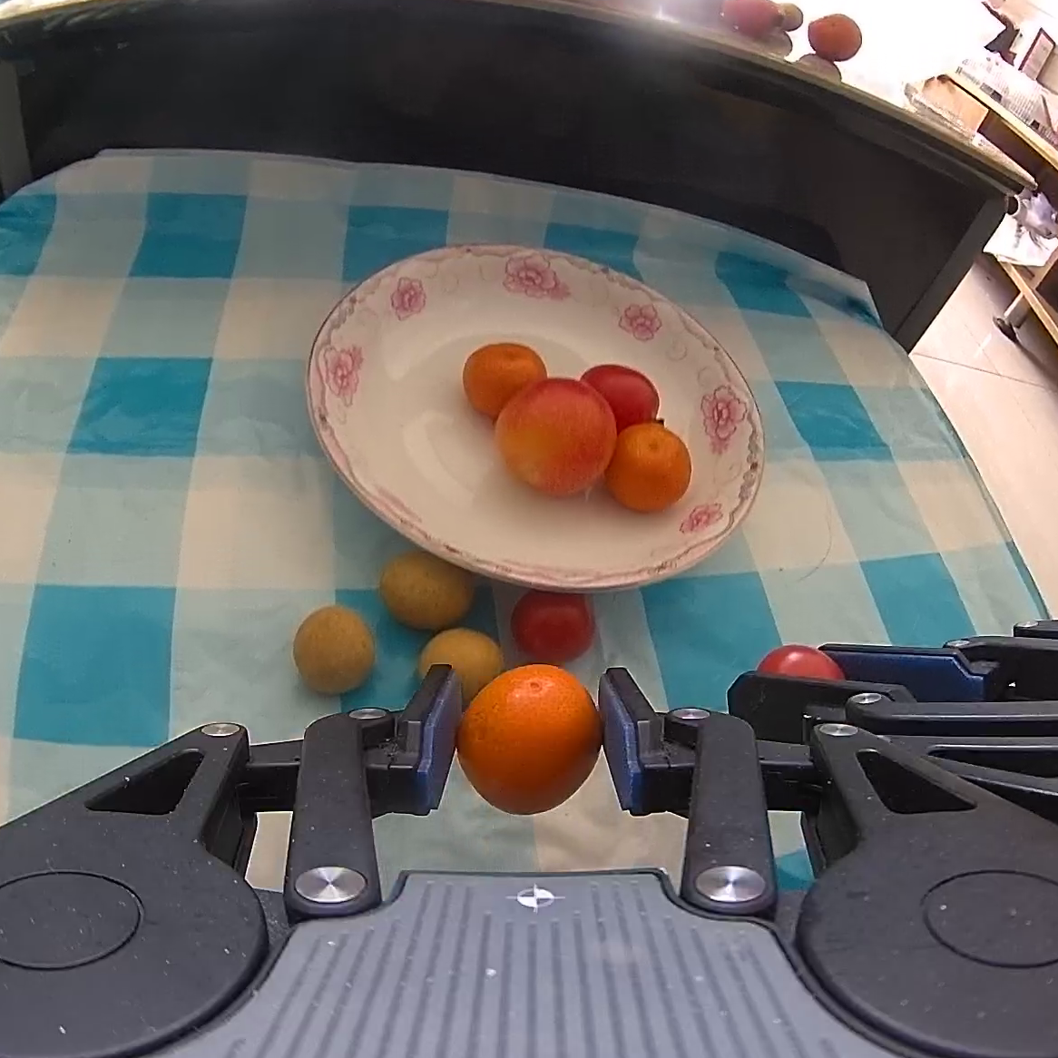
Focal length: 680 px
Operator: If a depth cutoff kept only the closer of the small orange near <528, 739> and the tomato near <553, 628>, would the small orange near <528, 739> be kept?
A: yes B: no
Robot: A
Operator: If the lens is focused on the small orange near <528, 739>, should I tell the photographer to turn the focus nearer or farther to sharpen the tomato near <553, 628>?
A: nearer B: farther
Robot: B
